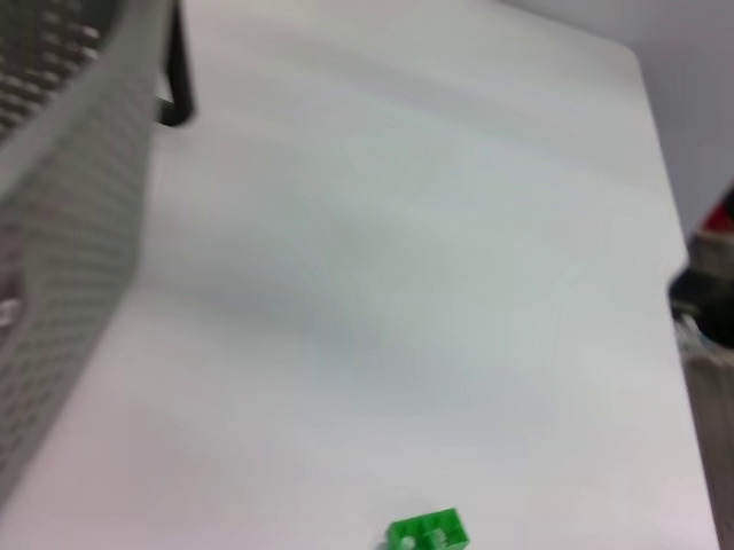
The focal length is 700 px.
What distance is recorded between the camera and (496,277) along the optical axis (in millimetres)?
432

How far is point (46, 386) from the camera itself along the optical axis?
0.257m

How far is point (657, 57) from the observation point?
773 mm

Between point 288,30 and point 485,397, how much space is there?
0.379 m

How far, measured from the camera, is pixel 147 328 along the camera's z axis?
339 mm

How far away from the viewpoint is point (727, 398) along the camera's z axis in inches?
55.35

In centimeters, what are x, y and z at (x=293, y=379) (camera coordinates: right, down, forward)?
(-3.2, 4.9, 33.8)

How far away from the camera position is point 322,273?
39.6 centimetres

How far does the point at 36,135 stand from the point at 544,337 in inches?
11.87

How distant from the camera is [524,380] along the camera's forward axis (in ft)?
1.235

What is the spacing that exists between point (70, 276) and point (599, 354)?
29.1 cm

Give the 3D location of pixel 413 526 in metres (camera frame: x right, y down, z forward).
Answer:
(0.022, 0.102, 0.288)

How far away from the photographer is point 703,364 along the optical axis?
4.805ft

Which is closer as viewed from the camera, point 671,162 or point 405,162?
point 405,162

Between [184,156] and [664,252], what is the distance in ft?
1.106

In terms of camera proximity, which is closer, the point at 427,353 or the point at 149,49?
the point at 149,49

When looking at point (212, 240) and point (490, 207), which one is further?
point (490, 207)
